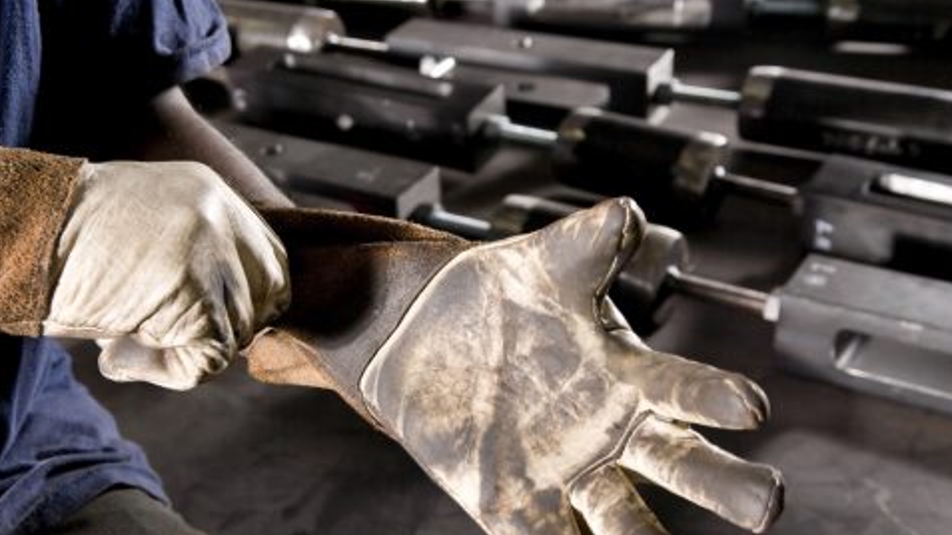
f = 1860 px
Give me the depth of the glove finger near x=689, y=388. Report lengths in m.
It's about 0.894 meters away.
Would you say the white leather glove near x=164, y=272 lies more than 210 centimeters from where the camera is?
no
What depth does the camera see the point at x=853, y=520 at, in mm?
Close to 1293 millimeters.
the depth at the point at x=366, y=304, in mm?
Close to 1004 millimeters.
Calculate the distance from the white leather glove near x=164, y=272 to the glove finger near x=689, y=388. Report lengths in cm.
Estimated: 25.8 centimeters.
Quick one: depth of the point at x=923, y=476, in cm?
Maybe 132.2 centimeters.
